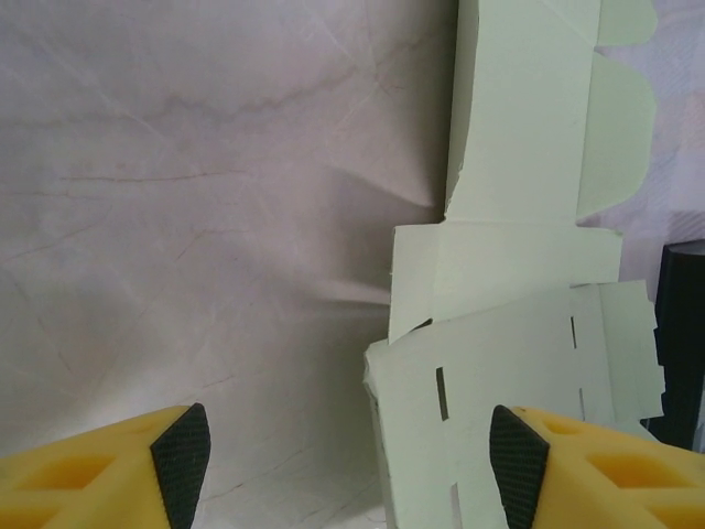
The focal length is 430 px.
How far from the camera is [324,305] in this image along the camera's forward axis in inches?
5.57

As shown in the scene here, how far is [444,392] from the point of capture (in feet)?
0.605

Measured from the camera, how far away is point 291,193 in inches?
5.02

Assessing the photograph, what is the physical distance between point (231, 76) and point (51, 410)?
9.0 centimetres

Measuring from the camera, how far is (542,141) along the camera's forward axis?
224 millimetres

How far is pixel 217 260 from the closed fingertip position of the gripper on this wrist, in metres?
0.055

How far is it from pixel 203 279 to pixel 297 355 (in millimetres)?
41

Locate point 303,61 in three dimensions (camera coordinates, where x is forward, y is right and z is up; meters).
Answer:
(0.125, -0.012, 0.059)

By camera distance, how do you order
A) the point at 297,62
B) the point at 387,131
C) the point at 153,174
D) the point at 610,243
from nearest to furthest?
the point at 153,174
the point at 297,62
the point at 387,131
the point at 610,243

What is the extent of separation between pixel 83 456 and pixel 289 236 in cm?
7.5

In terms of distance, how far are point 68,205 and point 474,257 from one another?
15.3cm

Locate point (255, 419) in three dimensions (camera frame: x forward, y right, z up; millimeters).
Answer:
(129, -27, -46)

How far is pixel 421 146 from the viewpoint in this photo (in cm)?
16.3

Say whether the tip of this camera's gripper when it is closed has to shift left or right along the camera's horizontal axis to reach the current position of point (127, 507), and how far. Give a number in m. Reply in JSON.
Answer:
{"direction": "left", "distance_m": 0.033}

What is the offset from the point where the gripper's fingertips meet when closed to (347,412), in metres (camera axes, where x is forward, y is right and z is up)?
(0.062, 0.000, -0.017)

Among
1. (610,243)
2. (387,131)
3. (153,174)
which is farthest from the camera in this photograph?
(610,243)

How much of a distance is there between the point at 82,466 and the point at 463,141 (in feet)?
0.534

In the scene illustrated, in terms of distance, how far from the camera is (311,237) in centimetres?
13.4

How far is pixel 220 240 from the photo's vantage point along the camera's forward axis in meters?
0.115

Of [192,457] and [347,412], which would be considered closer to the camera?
[192,457]

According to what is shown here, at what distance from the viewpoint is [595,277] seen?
0.964 feet

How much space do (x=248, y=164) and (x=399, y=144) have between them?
6.1cm

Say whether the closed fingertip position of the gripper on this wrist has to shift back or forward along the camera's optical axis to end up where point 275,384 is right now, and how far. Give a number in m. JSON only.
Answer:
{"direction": "forward", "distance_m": 0.040}

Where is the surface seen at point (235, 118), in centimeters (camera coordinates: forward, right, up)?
(11.3, -2.9, 3.9)

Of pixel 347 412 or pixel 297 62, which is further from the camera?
pixel 347 412

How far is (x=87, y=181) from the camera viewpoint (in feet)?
0.305

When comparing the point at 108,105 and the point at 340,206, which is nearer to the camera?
the point at 108,105
